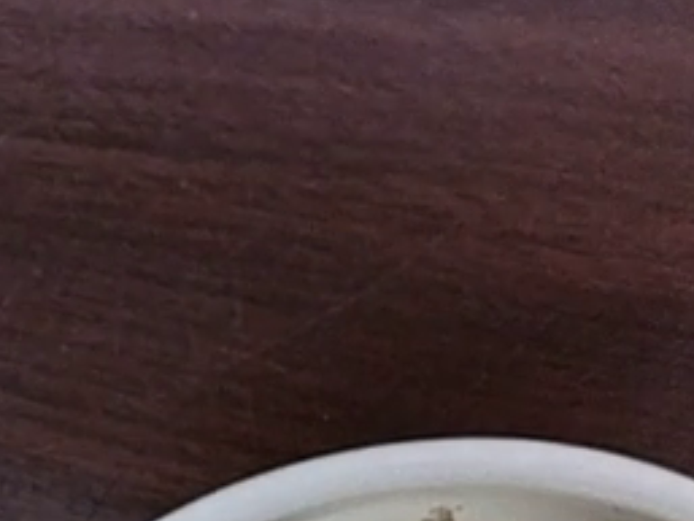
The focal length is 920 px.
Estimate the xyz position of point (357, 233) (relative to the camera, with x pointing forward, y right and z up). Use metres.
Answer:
(0.135, 0.002, 0.004)

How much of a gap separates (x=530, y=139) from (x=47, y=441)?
8.6 cm

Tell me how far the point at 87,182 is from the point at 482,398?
68mm

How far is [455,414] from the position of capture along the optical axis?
129 millimetres

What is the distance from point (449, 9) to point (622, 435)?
7.0cm

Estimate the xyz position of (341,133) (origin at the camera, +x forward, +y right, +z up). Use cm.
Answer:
(13.8, -0.1, 1.9)

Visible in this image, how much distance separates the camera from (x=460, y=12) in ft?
0.464

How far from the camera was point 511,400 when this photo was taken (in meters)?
0.129

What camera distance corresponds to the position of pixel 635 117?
0.137 m

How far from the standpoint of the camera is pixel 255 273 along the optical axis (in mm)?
135

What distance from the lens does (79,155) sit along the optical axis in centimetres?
14.0

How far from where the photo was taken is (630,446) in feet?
0.416

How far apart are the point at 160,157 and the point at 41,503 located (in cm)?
5.6

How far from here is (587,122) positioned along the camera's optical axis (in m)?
0.137

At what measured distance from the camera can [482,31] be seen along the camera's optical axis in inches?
5.53

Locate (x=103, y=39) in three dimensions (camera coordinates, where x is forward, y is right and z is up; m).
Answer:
(0.144, -0.039, 0.037)
